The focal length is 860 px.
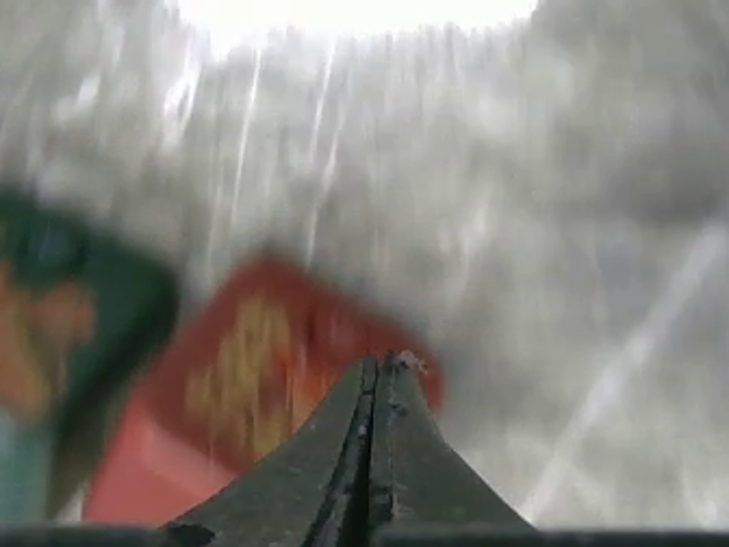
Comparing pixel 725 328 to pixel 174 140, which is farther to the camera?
pixel 174 140

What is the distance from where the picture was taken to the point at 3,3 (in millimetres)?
185

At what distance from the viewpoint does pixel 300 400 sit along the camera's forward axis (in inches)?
6.97

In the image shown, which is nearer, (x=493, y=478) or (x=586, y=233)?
(x=586, y=233)

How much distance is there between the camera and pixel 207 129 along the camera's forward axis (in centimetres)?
18.5

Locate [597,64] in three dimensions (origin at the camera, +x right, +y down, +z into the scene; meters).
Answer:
(0.040, -0.036, 0.145)

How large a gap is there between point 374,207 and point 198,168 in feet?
0.14

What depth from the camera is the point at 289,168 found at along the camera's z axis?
0.18 meters

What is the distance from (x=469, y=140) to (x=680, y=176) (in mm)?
40

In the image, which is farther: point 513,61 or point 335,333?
point 335,333

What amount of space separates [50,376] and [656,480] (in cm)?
14.1

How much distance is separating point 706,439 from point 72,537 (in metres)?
0.18

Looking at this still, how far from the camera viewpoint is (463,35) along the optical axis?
0.15m

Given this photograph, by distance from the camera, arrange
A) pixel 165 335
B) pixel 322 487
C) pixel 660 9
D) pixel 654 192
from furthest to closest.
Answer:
1. pixel 165 335
2. pixel 654 192
3. pixel 660 9
4. pixel 322 487

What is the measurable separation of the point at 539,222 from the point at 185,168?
0.265ft

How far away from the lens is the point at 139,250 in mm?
216

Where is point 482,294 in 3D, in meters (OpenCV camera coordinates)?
(0.026, 0.004, 0.186)

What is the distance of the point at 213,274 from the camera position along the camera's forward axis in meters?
0.21

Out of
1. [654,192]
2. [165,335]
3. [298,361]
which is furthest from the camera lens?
[165,335]

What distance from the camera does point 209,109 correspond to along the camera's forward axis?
18.2 centimetres

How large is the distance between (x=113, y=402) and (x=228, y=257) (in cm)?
4.4

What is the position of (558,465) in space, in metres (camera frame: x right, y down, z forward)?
(0.049, 0.048, 0.211)

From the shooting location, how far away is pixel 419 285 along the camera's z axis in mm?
191
